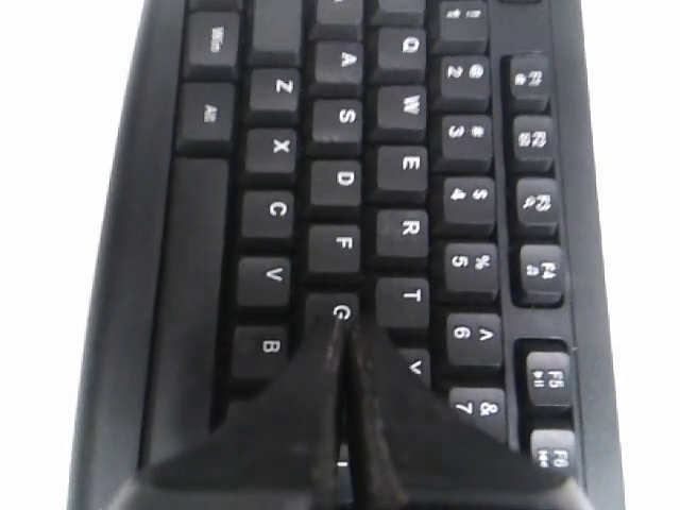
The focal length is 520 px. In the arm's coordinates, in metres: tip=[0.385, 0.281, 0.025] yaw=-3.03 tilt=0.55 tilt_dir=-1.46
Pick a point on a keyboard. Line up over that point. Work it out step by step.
Keyboard: pixel (347, 159)
Where the gripper would land: (343, 375)
Offset right in the picture ≈ 0.000 m
Offset up in the picture ≈ 0.060 m
Picture right, in the arm's axes = (cos(yaw), sin(yaw)) = (cos(-3.03), sin(-3.03)) = (-0.994, -0.111)
Picture up, in the arm's axes = (-sin(yaw), cos(yaw)) = (0.111, -0.994)
Move = offset right * picture right + offset up * picture up = 0.000 * (-0.994, -0.111) + 0.060 * (0.111, -0.994) = (0.007, -0.060) m
New position = tip + move = (0.385, 0.281) + (0.007, -0.060) = (0.392, 0.221) m
Distance to move = sqrt(0.007^2 + (-0.060)^2) = 0.060 m
Lined up already (within 0.02 m)? 0.060 >= 0.02, so no
